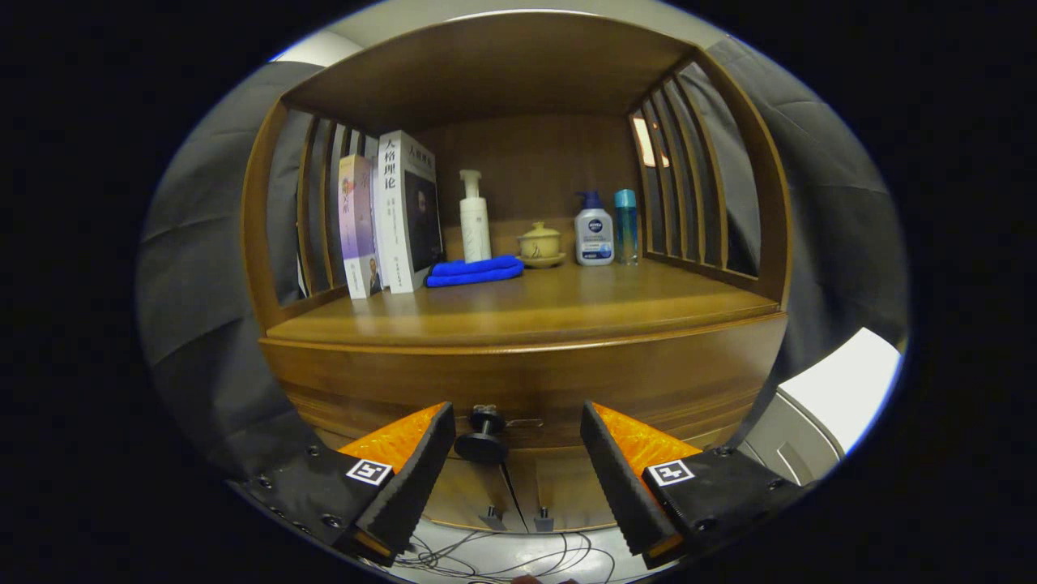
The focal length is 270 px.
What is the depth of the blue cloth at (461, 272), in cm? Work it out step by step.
Physical size ≈ 13.2 cm
Opposite edges: (427, 276), (523, 265)
Size in the image = √((523 - 427)² + (276 - 265)²) = 97 px
Distance = focal length · physical size / size in the image = 270 · 13.2 / 97 = 36.7 cm
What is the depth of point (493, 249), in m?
0.495
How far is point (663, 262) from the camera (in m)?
0.414
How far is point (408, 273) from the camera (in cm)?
31.3
